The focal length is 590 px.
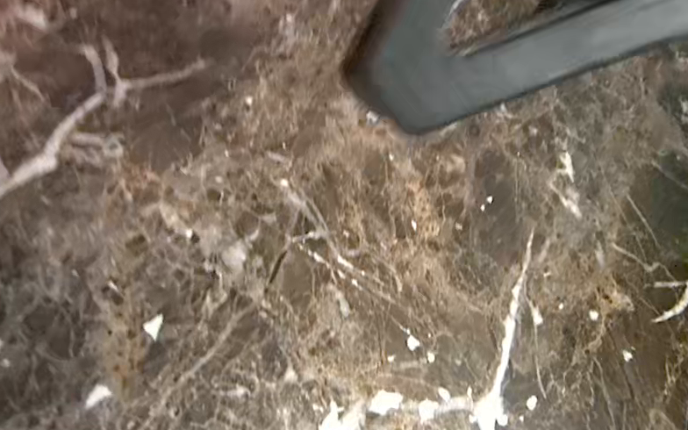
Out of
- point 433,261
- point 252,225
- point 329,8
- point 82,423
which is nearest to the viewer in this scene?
point 82,423

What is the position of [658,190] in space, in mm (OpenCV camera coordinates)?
(217, -16, 387)

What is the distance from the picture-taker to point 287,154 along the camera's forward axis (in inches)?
11.63

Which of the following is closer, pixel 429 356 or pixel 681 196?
pixel 429 356

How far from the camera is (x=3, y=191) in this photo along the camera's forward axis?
24.5 cm

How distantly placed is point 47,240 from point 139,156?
0.158 ft

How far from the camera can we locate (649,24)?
92 mm

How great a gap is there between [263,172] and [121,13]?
0.102 metres

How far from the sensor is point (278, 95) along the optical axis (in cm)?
30.8

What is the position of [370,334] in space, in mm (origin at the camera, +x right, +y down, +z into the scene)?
(13, 49, 274)

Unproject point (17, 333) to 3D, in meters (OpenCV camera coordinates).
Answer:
(-0.115, 0.037, 0.229)

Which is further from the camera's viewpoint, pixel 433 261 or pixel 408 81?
pixel 433 261

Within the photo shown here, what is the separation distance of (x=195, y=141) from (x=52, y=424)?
118 mm

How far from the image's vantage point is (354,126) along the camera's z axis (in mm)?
317

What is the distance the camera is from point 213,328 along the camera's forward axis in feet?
0.829

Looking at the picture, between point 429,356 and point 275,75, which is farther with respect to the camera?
point 275,75

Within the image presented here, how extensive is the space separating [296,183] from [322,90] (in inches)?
2.26

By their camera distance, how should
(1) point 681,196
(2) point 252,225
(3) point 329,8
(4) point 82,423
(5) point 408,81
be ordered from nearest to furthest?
(5) point 408,81, (4) point 82,423, (2) point 252,225, (3) point 329,8, (1) point 681,196

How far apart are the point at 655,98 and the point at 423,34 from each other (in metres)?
0.408

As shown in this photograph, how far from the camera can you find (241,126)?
293mm

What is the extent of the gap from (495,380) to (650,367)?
0.105 meters

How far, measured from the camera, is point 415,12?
0.096 m

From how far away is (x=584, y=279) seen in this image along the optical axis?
0.332 m
